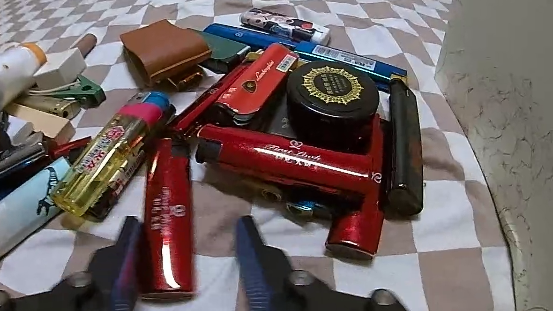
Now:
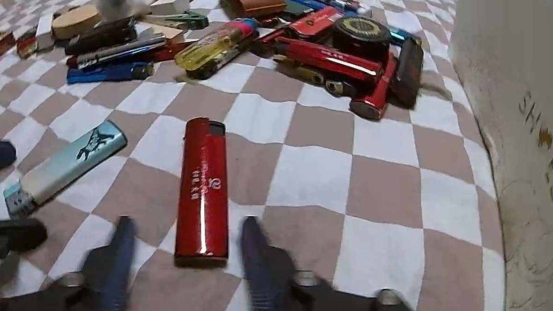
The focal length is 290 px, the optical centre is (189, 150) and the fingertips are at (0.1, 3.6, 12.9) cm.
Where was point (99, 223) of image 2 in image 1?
out of view
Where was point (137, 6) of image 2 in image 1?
[12, 85]
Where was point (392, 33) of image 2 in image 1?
[368, 71]
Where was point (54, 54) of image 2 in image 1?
out of view
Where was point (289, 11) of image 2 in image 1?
[217, 58]
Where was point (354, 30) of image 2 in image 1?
[323, 98]
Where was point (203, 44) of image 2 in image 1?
[84, 163]
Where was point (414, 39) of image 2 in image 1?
[399, 77]
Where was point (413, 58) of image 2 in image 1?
[410, 124]
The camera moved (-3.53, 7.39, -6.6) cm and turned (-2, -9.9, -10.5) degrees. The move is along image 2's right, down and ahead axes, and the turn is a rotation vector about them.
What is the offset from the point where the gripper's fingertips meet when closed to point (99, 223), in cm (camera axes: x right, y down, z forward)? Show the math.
In image 1: out of view, so can't triangulate
Depth ≈ 13.0 cm
Right of the camera ≈ -4.3 cm
Down from the camera ≈ 3.4 cm
From the fingertips = (right, down, depth) − fingertips = (-4.3, 3.4, 13.0) − (0.1, 3.6, 12.9) = (-4.4, -0.2, 0.1) cm
If I closed now, would that point be between the fingertips? maybe
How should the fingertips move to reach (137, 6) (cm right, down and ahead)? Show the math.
In image 1: (12, 85)
Lens distortion: too large to triangulate
Depth ≈ 26.9 cm
Right of the camera ≈ -5.4 cm
Down from the camera ≈ -14.9 cm
From the fingertips = (right, down, depth) − fingertips = (-5.4, -14.9, 26.9) − (0.1, 3.6, 12.9) = (-5.5, -18.5, 14.0) cm
If I closed now, would that point be between the fingertips? no
